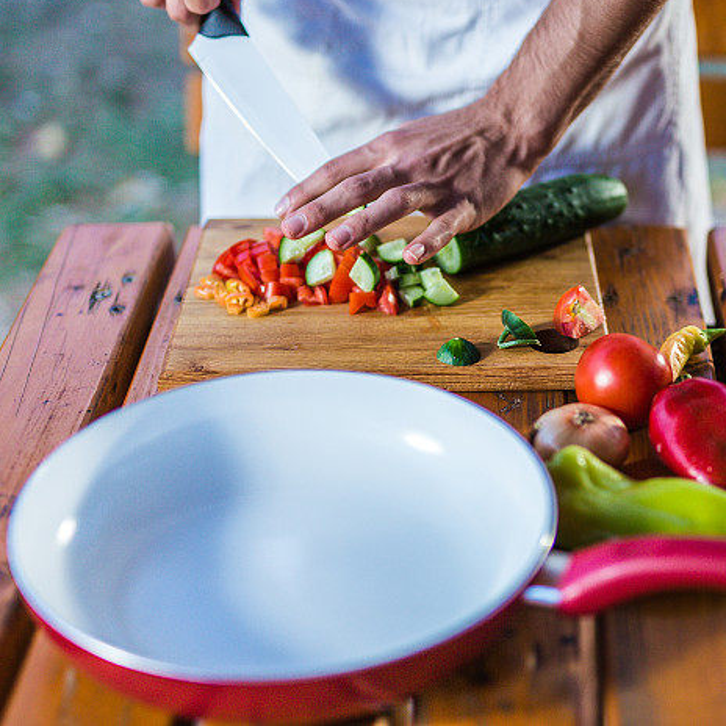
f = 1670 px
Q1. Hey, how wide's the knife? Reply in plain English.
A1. Width-wise, the knife comes in at 0.038 m.

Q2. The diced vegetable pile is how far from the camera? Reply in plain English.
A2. From the look of it, the diced vegetable pile is 1.133 m from the camera.

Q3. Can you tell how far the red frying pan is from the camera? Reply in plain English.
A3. Relative to the camera, the red frying pan sits at a depth of 0.890 m.

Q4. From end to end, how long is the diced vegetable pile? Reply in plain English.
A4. In real life, the diced vegetable pile is about 0.171 m long.

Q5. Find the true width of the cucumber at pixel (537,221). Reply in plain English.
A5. The physical width of the cucumber at pixel (537,221) comes out to 0.046 m.

